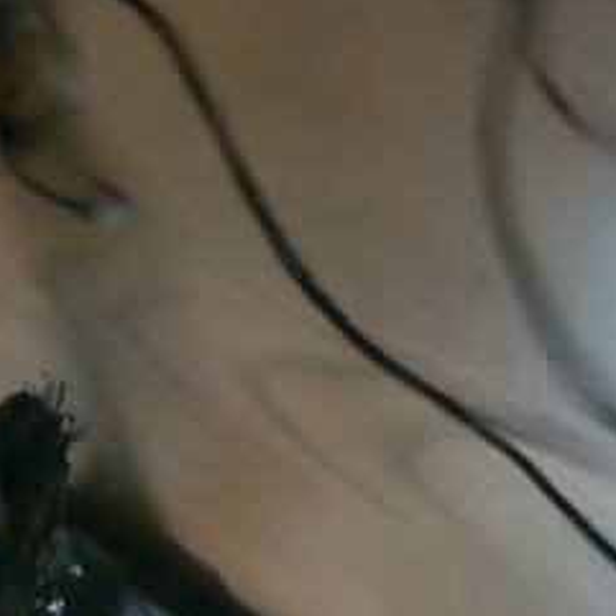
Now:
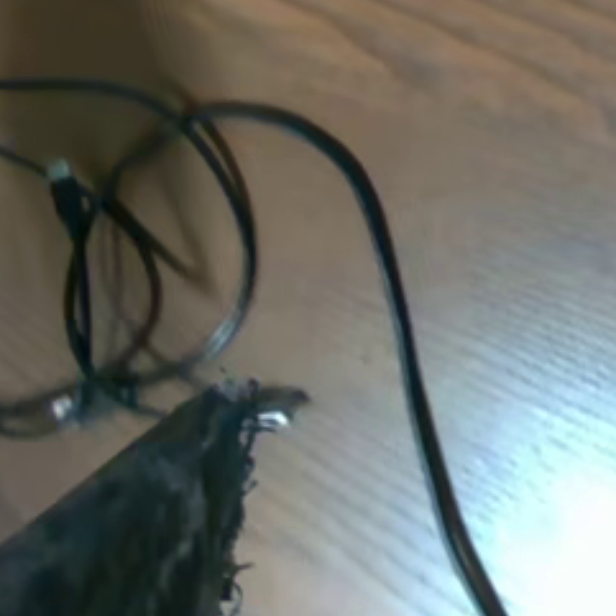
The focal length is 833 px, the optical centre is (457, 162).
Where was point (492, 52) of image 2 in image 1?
out of view
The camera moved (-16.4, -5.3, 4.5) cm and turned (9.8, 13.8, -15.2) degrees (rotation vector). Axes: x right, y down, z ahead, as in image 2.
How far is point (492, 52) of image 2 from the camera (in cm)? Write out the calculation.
In image 1: out of view, so can't triangulate
Depth by eye ≈ 28.2 cm
